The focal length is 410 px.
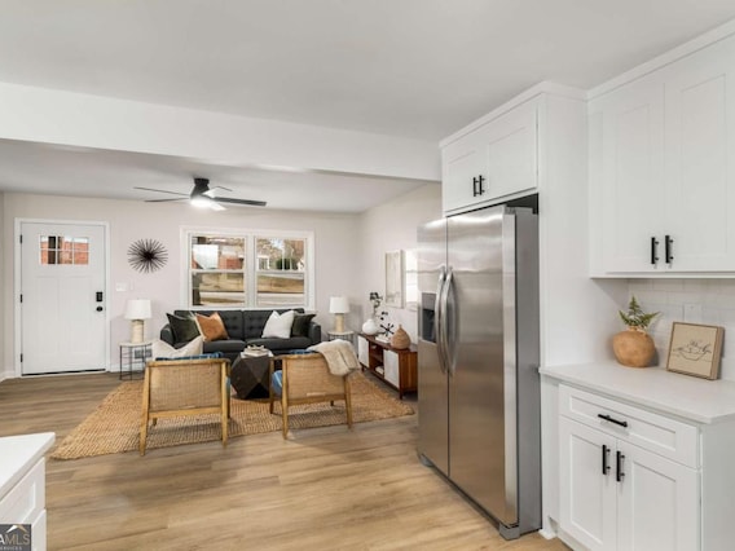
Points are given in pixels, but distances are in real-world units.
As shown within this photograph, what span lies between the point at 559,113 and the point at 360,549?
2556 millimetres

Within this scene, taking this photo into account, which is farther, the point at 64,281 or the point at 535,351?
the point at 64,281

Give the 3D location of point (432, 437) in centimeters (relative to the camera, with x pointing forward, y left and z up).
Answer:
(285, -45, -112)

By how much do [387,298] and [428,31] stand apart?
417 centimetres

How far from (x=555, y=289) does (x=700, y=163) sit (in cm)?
84

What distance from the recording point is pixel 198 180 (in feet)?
14.6

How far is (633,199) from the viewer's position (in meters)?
2.12

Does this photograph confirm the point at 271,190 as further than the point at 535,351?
Yes

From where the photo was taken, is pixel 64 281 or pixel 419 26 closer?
pixel 419 26

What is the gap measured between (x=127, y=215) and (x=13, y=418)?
117 inches

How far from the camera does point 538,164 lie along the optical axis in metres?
2.25

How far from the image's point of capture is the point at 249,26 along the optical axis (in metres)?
1.75

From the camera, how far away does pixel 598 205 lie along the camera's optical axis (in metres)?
2.31

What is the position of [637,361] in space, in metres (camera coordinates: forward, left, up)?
(2.24, -1.46, -0.46)

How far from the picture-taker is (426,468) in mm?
2942

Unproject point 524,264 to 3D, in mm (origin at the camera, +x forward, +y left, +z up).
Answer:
(2230, -847, 59)

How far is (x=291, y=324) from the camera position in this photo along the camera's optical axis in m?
5.98

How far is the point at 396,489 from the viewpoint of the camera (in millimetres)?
2661

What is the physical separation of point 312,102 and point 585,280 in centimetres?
192

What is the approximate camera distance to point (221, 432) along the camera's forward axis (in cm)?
348

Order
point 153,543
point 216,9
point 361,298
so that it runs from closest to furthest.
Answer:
1. point 216,9
2. point 153,543
3. point 361,298

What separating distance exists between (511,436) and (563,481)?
0.33 metres

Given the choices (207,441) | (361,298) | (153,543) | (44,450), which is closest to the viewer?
(44,450)
